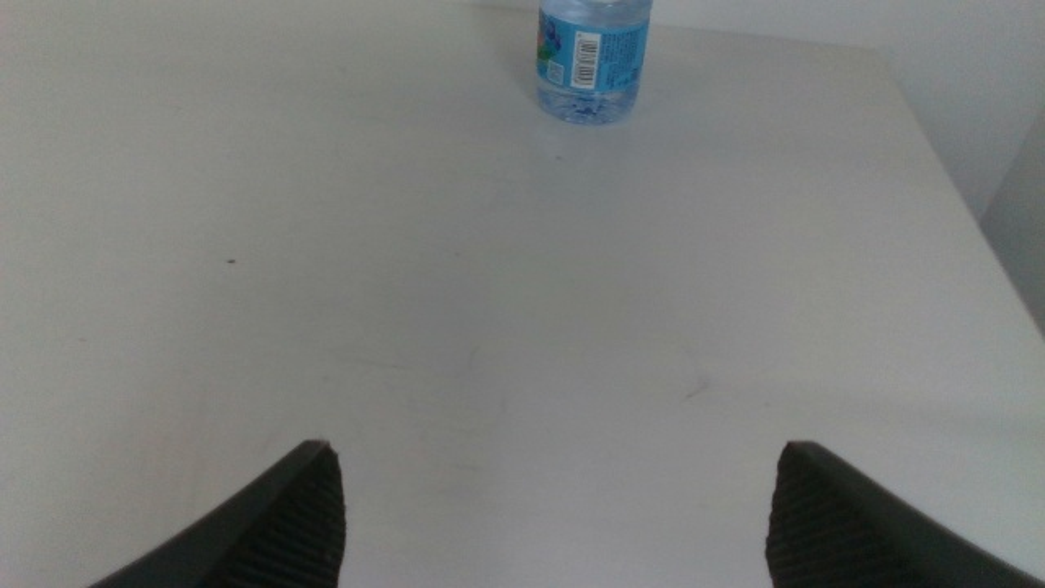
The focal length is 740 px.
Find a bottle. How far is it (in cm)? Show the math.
Location: (593, 33)
Opposite edges: (538, 62), (642, 62)
Span in pixels = 642 - 538 = 104 px
Physical span ≈ 6.5 cm
Distance = focal length × physical span / span in pixels = 740 × 6.5 / 104 = 46.2 cm
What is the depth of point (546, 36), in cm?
45.3
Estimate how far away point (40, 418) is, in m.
0.276
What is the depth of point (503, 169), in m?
0.426
